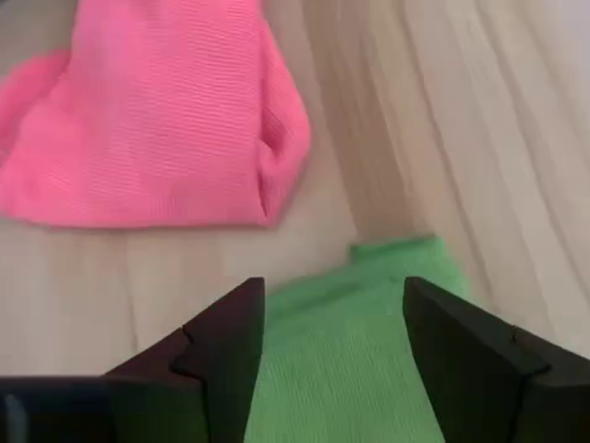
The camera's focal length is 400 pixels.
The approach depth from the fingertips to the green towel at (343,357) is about 4.7 centimeters.
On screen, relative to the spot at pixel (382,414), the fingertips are higher.
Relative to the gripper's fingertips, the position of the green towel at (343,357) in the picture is lower.
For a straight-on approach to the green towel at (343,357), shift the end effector 0.7 centimeters to the right and 6.0 centimeters down.
